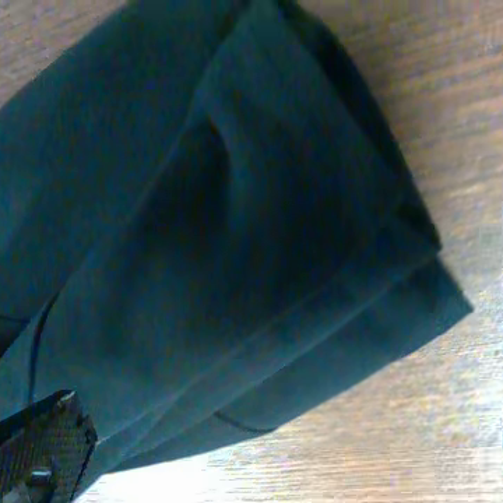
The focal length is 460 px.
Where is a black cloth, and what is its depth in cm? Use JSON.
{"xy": [162, 253], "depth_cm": 14.3}
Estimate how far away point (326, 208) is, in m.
0.129
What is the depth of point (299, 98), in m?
0.124
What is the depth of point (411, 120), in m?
0.124
